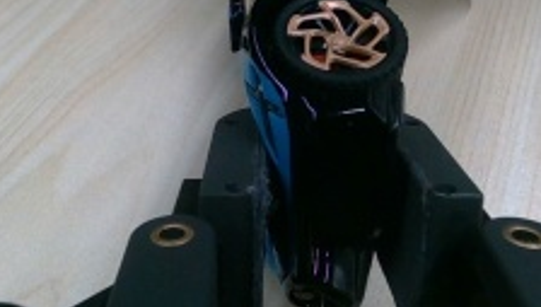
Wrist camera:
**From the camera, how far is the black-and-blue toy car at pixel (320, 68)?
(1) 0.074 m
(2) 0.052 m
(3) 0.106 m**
1

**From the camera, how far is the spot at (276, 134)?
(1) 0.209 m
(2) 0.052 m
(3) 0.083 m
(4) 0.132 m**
3

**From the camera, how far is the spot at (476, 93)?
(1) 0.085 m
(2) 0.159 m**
2

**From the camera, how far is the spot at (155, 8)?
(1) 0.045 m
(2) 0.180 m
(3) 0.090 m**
2

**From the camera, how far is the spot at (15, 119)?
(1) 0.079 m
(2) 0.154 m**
2

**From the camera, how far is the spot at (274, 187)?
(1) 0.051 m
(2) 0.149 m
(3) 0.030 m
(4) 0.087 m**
4

